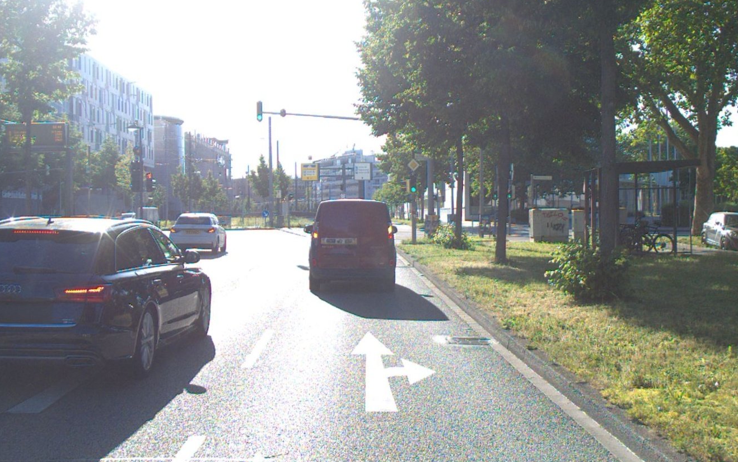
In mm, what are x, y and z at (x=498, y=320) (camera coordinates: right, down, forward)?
(1830, 1212, 12783)

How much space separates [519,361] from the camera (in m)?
10.2

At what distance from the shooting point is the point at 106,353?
23.6 feet

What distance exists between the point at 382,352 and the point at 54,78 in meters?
17.0

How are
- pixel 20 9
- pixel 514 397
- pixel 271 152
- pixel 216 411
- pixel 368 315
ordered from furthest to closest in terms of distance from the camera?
pixel 271 152 > pixel 20 9 > pixel 368 315 > pixel 514 397 > pixel 216 411

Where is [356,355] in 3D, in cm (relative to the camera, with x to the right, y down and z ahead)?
(-14, 137, 1050)

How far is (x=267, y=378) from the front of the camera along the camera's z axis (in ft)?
29.5

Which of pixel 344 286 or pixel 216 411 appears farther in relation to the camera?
pixel 344 286

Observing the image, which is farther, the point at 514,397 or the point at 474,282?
the point at 474,282

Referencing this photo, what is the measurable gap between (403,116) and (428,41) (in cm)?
896

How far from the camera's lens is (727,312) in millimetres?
12099

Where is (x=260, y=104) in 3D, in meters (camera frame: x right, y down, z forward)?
(-4.83, -5.36, 40.19)

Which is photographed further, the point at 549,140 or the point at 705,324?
the point at 549,140

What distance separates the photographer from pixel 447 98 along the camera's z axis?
2668 cm

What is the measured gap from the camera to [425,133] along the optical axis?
3607 centimetres

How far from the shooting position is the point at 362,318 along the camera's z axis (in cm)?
1419

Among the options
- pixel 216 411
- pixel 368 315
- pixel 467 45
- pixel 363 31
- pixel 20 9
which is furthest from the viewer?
pixel 363 31

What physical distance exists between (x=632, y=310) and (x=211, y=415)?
24.0 feet

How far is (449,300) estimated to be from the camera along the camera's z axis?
17407 millimetres

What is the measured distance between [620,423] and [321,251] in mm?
10999

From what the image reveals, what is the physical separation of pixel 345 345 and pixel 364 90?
21.5 m

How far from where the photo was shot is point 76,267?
7091 mm

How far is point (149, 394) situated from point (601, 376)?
4.12 metres
